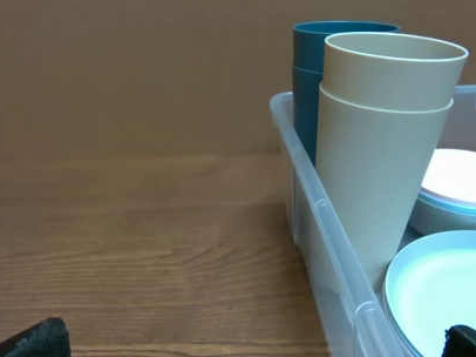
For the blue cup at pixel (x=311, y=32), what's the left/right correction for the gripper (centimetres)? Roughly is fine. 4cm to the right
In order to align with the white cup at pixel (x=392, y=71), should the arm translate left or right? Right
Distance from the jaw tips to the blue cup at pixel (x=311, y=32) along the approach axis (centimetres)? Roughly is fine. 26cm
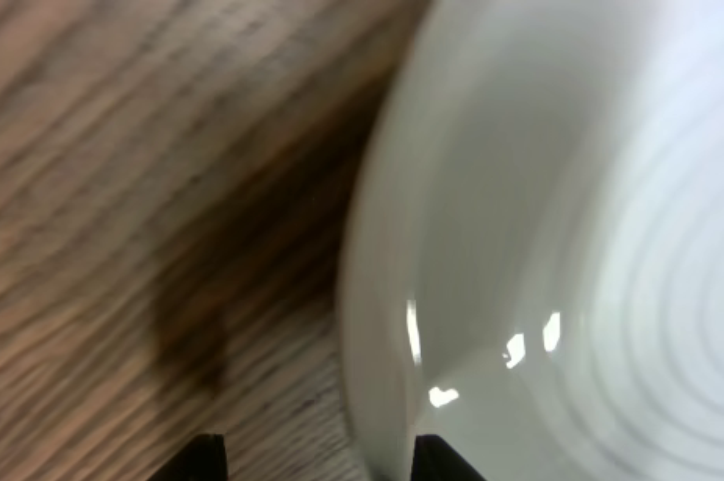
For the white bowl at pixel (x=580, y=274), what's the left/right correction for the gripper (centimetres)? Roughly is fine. 5cm to the right
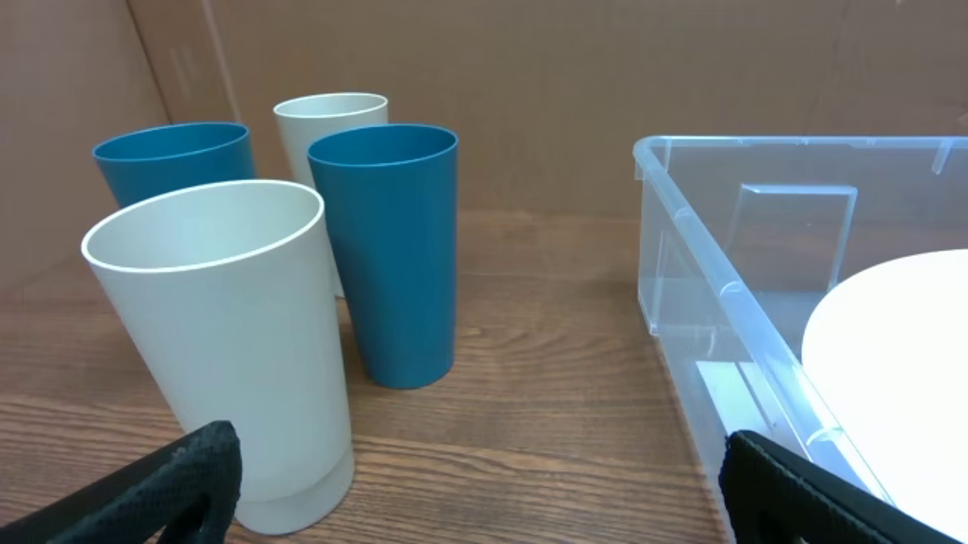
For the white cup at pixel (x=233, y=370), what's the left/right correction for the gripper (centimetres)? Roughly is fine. 10cm to the left
